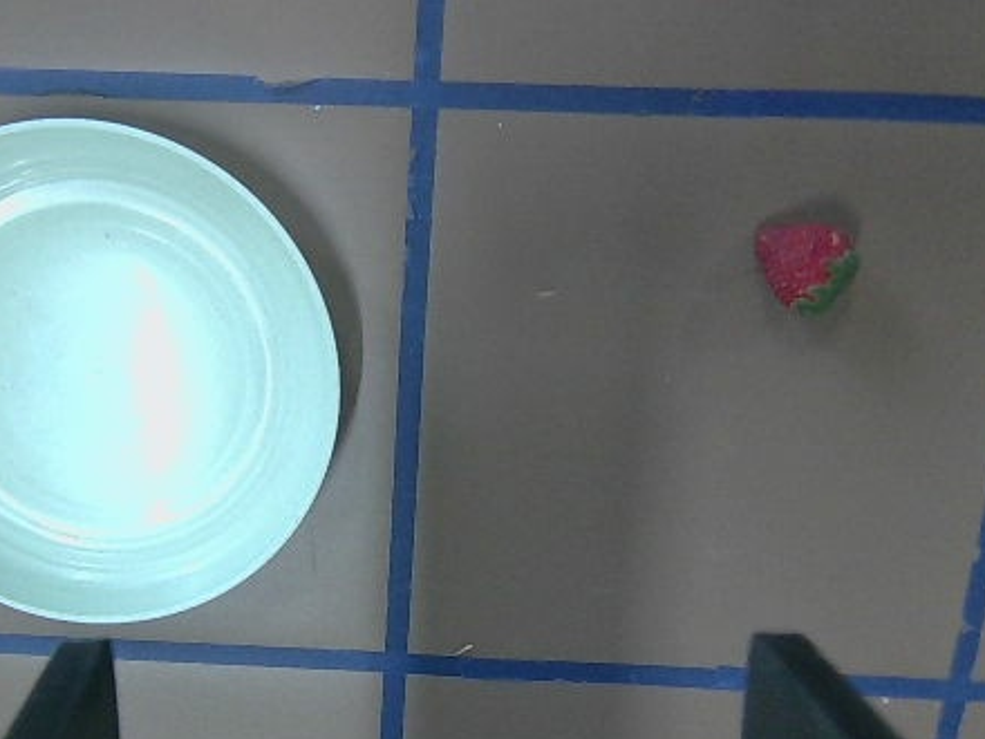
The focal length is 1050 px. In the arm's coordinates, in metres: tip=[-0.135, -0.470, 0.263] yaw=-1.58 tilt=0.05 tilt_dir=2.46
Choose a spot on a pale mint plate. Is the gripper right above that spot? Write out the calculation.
Pale mint plate: at (83, 381)
Spot straight below the gripper: (418, 343)
Gap right in the image ~ -0.133 m
Gap up in the image ~ -0.012 m
Image right, in the arm's axes = (cos(yaw), sin(yaw)) = (cos(-1.58), sin(-1.58)) = (-0.009, -1.000)
Image up, in the arm's axes = (-sin(yaw), cos(yaw)) = (1.000, -0.009)
Move = gap right * image right + gap up * image up = -0.133 * (-0.009, -1.000) + (-0.012) * (1.000, -0.009) = (-0.011, 0.133) m
Target = tip + move = (-0.135, -0.470) + (-0.011, 0.133) = (-0.146, -0.337) m
Distance to move = sqrt((-0.011)**2 + 0.133**2) = 0.133 m
Lined up (within 0.02 m)? 0.133 >= 0.02, so no
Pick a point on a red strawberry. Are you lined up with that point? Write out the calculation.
Red strawberry: at (811, 263)
Spot straight below the gripper: (418, 343)
Gap right in the image ~ 0.139 m
Gap up in the image ~ 0.033 m
Image right, in the arm's axes = (cos(yaw), sin(yaw)) = (cos(-1.58), sin(-1.58)) = (-0.009, -1.000)
Image up, in the arm's axes = (-sin(yaw), cos(yaw)) = (1.000, -0.009)
Move = gap right * image right + gap up * image up = 0.139 * (-0.009, -1.000) + 0.033 * (1.000, -0.009) = (0.032, -0.139) m
Target = tip + move = (-0.135, -0.470) + (0.032, -0.139) = (-0.103, -0.609) m
Distance to move = sqrt(0.032**2 + (-0.139)**2) = 0.143 m
Lined up (within 0.02 m)? 0.143 >= 0.02, so no
